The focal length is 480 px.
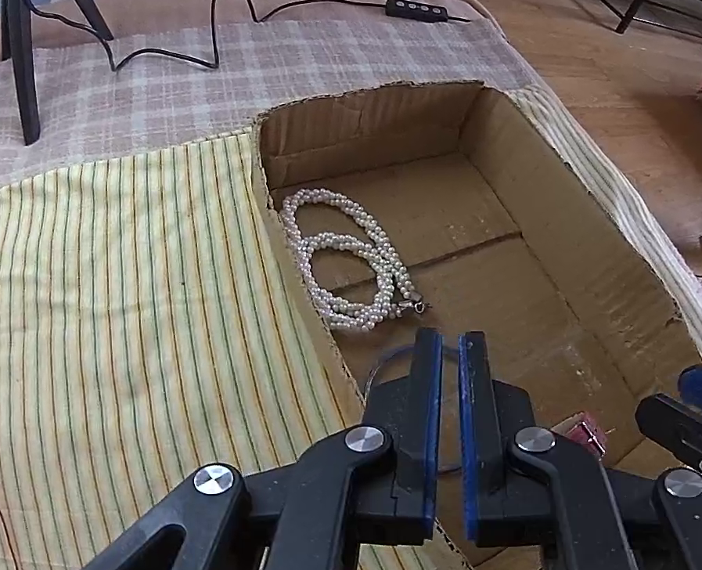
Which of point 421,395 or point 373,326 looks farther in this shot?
point 373,326

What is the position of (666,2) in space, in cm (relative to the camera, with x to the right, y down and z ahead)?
(148.1, -135.1, 166.0)

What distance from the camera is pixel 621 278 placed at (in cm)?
24.8

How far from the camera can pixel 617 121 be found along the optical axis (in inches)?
40.12

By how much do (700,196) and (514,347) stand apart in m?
1.025

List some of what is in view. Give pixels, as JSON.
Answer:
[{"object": "bangle", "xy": [386, 361]}]

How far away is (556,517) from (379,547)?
169mm

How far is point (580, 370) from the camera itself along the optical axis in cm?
25.7

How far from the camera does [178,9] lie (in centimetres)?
39.2

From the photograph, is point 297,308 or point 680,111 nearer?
point 297,308

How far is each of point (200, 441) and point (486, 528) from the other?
7.03 inches

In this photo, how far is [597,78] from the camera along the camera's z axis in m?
1.121

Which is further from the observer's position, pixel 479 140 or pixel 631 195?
pixel 631 195

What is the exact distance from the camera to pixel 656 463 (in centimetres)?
21.1

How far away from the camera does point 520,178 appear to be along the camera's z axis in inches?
11.68

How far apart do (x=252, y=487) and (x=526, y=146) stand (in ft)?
0.894

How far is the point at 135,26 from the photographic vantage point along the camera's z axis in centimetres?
36.9

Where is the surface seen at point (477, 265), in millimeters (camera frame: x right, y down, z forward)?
(77, -12, 290)
